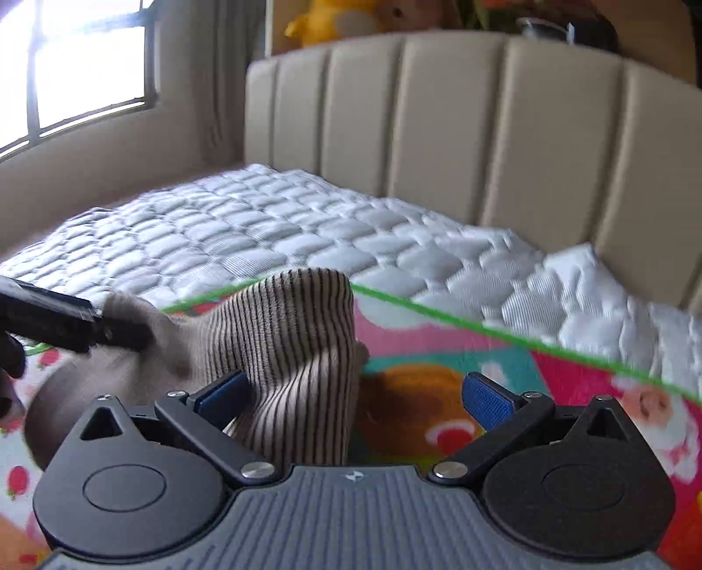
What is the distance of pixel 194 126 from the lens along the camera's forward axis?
4.421ft

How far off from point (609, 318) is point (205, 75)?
5.779ft

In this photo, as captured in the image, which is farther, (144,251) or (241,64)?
(241,64)

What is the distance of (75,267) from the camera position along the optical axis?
37.5 cm

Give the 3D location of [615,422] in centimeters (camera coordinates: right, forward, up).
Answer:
(7.1, 6.3, -3.4)

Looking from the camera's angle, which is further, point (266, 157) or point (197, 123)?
point (197, 123)

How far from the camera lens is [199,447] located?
6.3cm

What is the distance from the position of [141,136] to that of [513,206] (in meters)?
1.590

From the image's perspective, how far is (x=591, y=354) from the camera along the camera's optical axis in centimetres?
23.9

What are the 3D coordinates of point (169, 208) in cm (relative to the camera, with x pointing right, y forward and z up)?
(-36.4, 55.4, 17.4)

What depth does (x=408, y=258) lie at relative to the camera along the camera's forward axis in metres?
0.391

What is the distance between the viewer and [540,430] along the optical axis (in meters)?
0.073

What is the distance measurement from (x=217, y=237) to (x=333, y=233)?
16.9 cm

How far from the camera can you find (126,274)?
0.359 metres

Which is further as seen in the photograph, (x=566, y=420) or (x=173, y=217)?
(x=173, y=217)

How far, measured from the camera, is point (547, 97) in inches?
13.10

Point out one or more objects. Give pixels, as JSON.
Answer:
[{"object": "window", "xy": [79, 70]}]

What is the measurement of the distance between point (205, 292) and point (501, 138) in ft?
1.468
